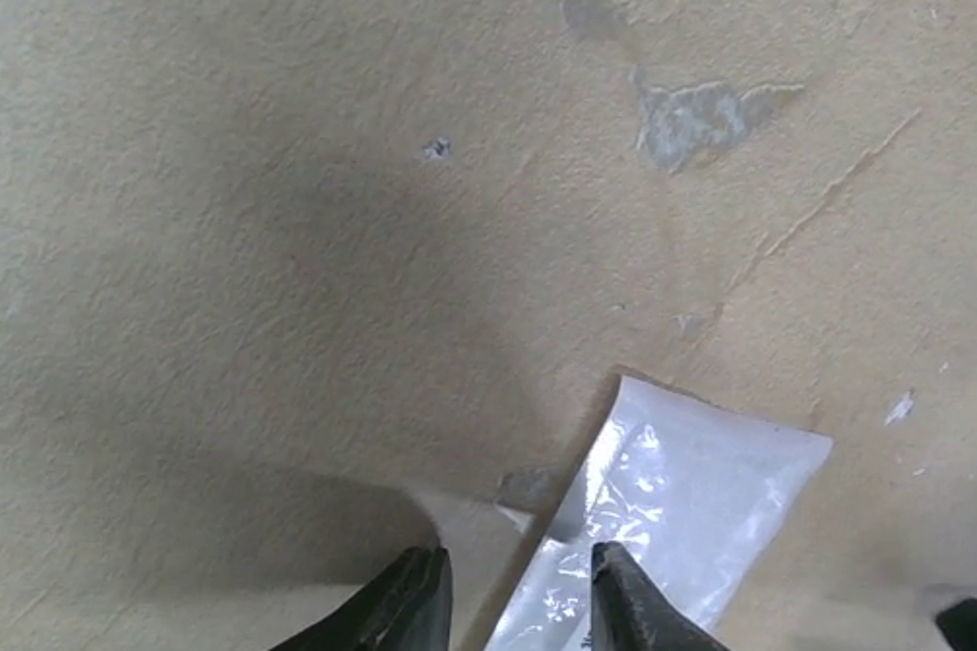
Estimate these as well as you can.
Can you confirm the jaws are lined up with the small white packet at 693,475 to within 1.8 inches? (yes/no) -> Yes
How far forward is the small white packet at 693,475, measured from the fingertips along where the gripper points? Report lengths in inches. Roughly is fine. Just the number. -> 1
